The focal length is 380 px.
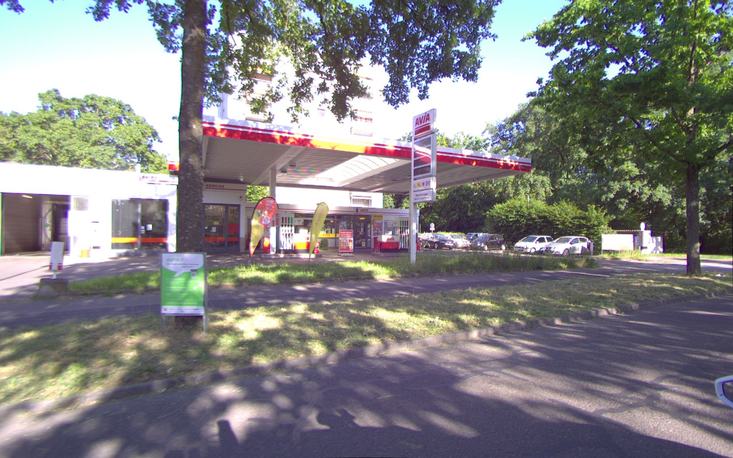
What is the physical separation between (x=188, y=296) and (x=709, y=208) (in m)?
45.3

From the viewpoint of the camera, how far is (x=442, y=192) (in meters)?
71.5

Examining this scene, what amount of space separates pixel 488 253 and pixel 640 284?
5.97 m

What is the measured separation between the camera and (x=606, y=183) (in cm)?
3927

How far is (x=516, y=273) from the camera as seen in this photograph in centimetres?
1470

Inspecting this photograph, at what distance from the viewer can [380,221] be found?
30369 mm

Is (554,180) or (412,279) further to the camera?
(554,180)

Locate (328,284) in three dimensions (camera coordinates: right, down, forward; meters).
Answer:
(-1.21, 1.50, 11.27)

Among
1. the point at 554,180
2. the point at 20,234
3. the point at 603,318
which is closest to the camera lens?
the point at 603,318

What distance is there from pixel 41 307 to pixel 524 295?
35.5 ft

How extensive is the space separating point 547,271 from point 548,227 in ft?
57.7

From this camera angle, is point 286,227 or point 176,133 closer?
point 176,133

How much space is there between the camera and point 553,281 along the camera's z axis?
12061mm

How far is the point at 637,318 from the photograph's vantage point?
771 cm

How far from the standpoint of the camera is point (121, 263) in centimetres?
1519

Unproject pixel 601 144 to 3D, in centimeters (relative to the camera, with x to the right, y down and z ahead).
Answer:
(1142, -415, 1848)

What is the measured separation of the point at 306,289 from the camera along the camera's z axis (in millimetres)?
10289

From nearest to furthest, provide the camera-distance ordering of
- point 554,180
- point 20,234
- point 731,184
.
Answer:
point 20,234, point 731,184, point 554,180

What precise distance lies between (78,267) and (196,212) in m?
11.7

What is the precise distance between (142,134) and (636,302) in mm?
48921

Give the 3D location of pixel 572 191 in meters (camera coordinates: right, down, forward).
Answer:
(24.01, -4.64, 44.49)

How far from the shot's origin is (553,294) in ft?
32.5

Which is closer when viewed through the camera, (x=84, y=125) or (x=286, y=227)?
(x=286, y=227)
